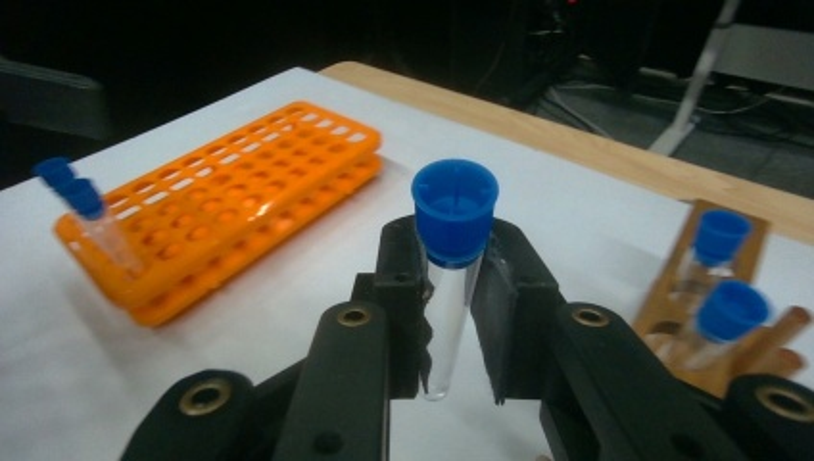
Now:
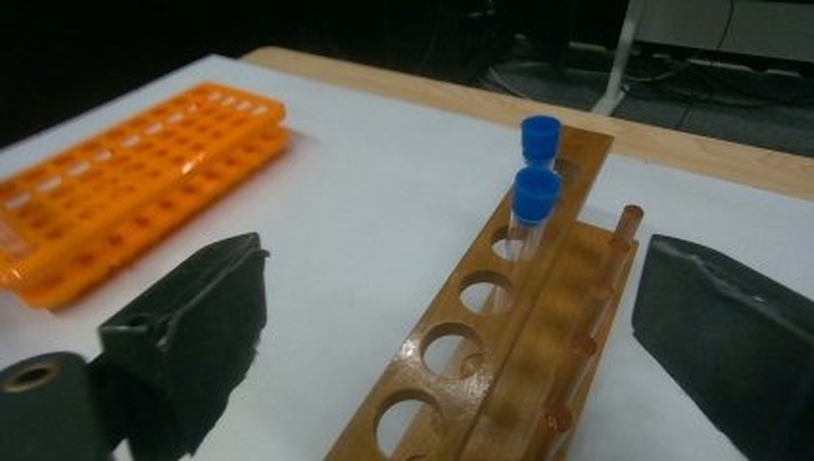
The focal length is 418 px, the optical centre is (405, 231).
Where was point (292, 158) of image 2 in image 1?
[381, 186]
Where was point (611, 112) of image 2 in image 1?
[678, 144]
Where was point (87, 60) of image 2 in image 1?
[169, 57]
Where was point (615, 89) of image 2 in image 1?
[684, 120]
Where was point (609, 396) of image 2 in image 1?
out of view
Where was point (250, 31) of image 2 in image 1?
[319, 36]
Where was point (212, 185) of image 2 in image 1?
[305, 211]
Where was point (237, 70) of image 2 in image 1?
[320, 84]
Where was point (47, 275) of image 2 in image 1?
[154, 295]
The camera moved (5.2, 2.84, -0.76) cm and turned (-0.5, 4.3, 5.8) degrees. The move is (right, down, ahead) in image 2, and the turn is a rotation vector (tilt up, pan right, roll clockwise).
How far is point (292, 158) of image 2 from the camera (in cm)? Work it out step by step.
Match in image 1: (381, 186)
Lens distortion: small
Corrected for the turn = (381, 186) rotated by (0.5, -4.3, -5.8) degrees = (345, 186)
Parallax in x = 345 − 292 = 53 px
Pixels from centre = 345 − 405 = -60 px
Depth = (focal length × move right − pixels from centre × move ahead) ÷ parallax = (418 × 5.2 − (-60) × (-0.76)) ÷ 53 = (2173.6 − 45.6) ÷ 53 = 2128 ÷ 53 = 40.2 cm
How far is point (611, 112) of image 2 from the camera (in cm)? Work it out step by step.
Match in image 1: (678, 144)
Lens distortion: small
Corrected for the turn = (678, 144) rotated by (0.5, -4.3, -5.8) degrees = (626, 120)
Parallax in x = 626 − 611 = 15 px
Pixels from centre = 626 − 405 = 221 px
Depth = (focal length × move right − pixels from centre × move ahead) ÷ parallax = (418 × 5.2 − 221 × (-0.76)) ÷ 15 = (2173.6 − (-167.96)) ÷ 15 = 2341.56 ÷ 15 = 156.1 cm
